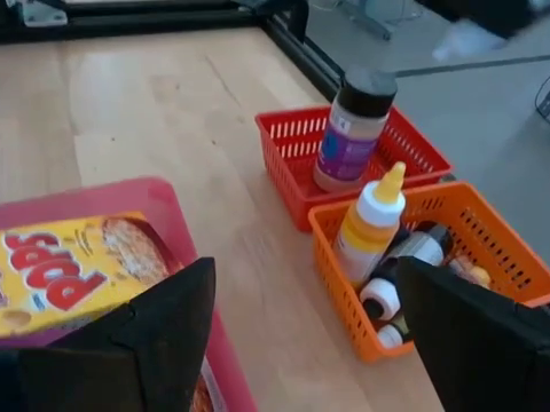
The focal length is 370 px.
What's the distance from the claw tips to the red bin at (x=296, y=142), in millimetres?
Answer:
275 mm
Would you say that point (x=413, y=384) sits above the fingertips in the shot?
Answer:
no
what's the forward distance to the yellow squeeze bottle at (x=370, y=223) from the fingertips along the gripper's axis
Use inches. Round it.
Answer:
5 in
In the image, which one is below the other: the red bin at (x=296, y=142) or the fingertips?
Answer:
the fingertips
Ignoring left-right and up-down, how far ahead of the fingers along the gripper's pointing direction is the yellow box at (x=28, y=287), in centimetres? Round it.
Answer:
6 cm
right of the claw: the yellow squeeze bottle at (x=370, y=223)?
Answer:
yes
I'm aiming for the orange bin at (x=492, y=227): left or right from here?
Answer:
right
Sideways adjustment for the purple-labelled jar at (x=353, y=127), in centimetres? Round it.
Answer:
6 cm right
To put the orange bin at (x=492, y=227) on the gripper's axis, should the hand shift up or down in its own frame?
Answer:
down
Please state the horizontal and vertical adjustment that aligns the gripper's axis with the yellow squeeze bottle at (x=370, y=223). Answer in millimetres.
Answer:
52 mm right and 34 mm down
